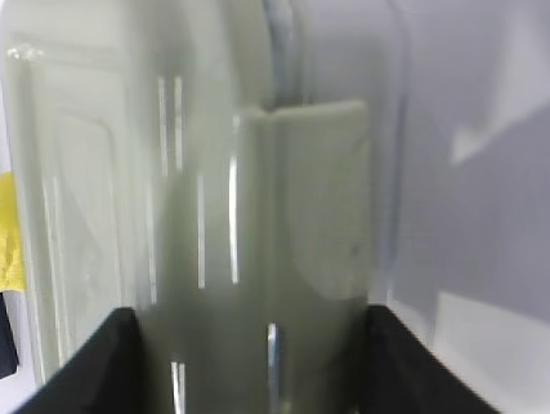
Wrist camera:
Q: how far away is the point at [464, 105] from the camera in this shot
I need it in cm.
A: 12.1 centimetres, roughly.
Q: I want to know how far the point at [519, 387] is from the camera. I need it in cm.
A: Maybe 12.2 centimetres.
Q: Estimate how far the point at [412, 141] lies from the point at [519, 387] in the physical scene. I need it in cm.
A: roughly 5.2 centimetres
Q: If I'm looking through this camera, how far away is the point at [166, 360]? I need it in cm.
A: Roughly 9.9 centimetres.
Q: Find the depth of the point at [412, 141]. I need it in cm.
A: 13.1 centimetres, roughly.
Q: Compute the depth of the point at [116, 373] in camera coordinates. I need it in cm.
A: 9.2 centimetres, roughly.
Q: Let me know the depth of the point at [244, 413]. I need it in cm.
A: About 9.5 centimetres.
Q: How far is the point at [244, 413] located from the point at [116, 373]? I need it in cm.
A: Estimated: 2.0 centimetres.
